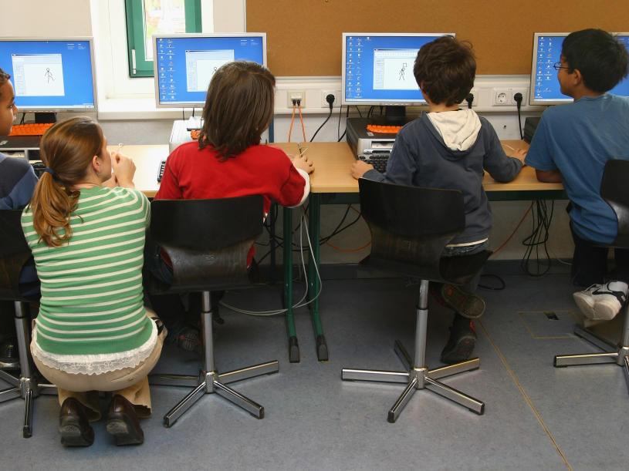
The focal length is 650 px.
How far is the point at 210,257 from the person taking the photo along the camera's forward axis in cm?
189

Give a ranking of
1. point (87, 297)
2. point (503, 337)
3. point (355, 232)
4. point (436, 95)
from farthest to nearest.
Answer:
1. point (355, 232)
2. point (503, 337)
3. point (436, 95)
4. point (87, 297)

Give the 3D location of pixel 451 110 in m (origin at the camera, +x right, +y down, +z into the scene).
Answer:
(0.43, -0.39, 2.05)

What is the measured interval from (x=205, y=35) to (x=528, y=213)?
1.75m

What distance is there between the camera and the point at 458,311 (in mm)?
2310

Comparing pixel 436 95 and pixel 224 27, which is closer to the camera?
pixel 436 95

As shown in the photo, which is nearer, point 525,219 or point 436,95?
point 436,95

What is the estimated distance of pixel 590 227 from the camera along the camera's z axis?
2218 millimetres

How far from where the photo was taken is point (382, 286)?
3.07m

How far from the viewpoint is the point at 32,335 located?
6.90 ft

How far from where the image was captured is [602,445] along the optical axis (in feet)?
6.42

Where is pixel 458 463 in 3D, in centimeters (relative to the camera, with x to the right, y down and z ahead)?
(41, 65, 187)

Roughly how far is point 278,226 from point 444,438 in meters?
1.41

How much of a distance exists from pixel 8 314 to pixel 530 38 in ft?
8.03

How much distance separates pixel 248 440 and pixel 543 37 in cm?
204

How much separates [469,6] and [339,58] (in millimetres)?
604

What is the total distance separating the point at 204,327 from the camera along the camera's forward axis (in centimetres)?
208

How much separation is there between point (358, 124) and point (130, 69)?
1414mm

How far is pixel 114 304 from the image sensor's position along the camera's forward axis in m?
1.70

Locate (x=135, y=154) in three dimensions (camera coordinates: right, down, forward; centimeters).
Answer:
(-73, -33, 265)

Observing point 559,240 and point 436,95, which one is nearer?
point 436,95

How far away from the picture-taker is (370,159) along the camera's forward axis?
2474 mm

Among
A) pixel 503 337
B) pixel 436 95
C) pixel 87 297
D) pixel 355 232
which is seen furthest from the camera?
pixel 355 232
